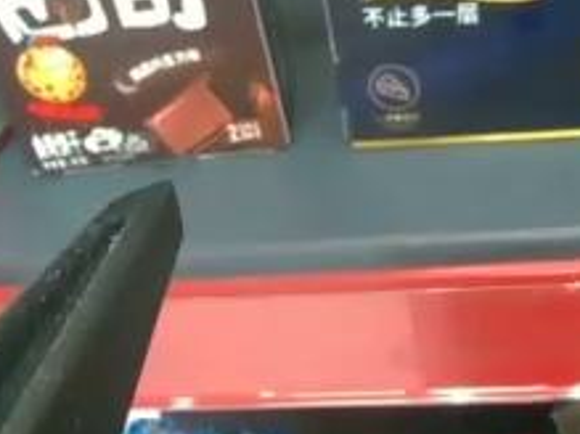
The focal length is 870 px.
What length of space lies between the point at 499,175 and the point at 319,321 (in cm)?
7.4

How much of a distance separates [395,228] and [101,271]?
16.0 cm

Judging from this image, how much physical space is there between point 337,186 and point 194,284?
0.181 feet

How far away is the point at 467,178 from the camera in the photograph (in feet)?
0.901

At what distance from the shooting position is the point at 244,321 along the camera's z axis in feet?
0.854

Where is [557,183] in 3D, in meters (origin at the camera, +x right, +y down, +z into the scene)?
(0.083, -0.011, 0.264)

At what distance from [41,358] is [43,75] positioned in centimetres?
21.3

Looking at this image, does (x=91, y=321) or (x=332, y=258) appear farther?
(x=332, y=258)

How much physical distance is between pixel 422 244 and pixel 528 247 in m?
0.031

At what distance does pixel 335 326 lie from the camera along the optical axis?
255mm

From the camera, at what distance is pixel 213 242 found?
271mm

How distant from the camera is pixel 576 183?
0.262 metres

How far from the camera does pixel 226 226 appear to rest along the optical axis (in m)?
0.276

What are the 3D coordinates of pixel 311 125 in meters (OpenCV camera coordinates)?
(0.009, -0.032, 0.314)

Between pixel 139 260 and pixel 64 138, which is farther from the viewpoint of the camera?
pixel 64 138

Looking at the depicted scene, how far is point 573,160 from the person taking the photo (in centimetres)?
27.3

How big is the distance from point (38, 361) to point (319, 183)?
0.636 ft

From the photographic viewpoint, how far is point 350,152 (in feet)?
0.976

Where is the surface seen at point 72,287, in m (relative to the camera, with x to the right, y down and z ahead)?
(-0.025, 0.008, 0.108)

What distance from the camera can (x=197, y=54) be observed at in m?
0.286

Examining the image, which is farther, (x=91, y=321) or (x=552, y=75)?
(x=552, y=75)
